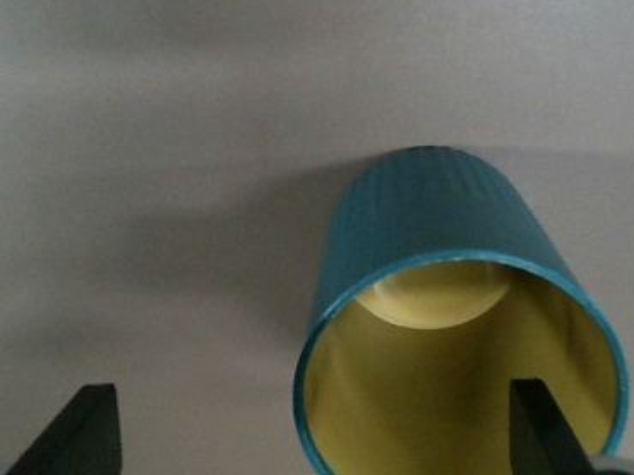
the dark teal ribbed cup near x=437, y=444 offset from gripper (L/R): 35mm right
forward end effector travel left to the dark teal ribbed cup near x=437, y=444: 33mm
